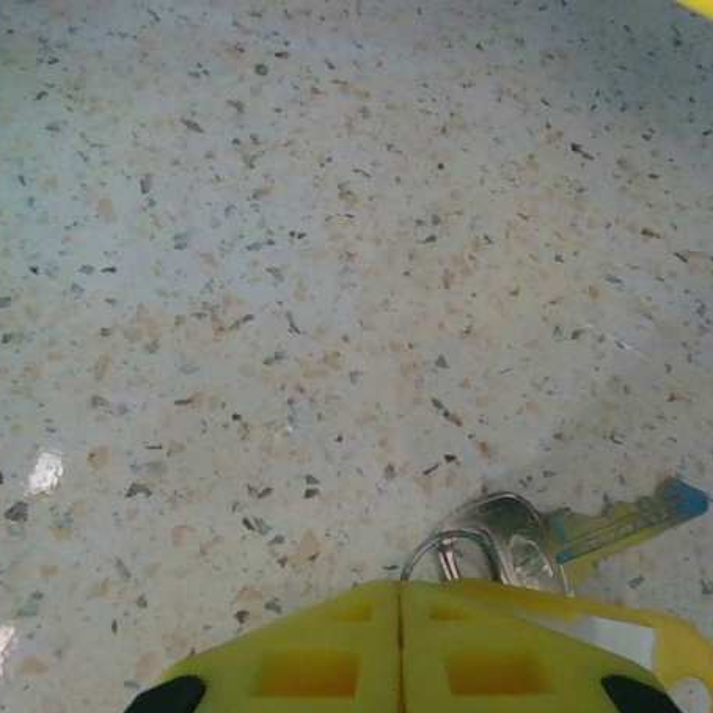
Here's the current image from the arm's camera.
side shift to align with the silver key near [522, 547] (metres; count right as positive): 0.021
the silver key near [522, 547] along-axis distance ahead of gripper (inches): 0.5
